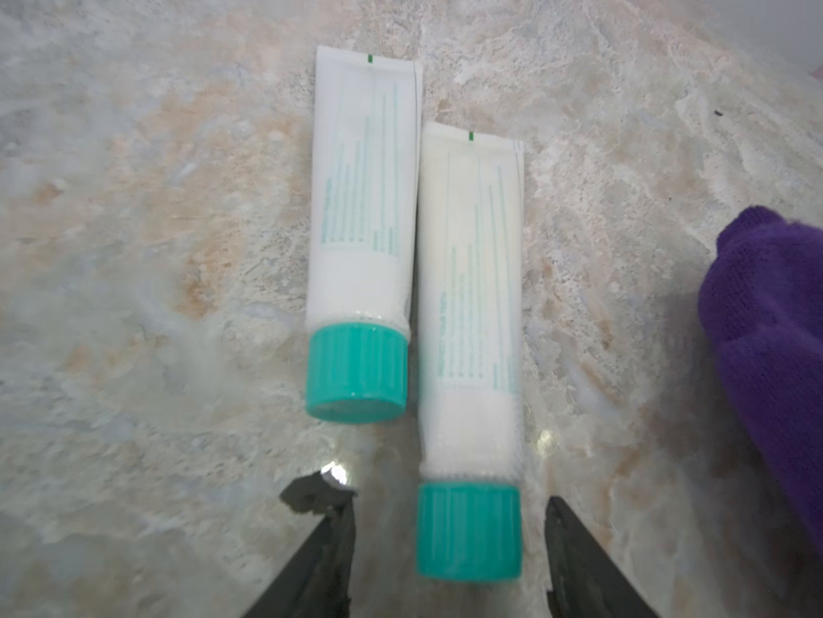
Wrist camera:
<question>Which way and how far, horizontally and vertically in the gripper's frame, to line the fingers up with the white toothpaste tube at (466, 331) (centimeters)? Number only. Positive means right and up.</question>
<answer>[0.4, 3.3]</answer>
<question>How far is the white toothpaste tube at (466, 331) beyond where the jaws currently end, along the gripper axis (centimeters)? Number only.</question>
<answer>3.2</answer>
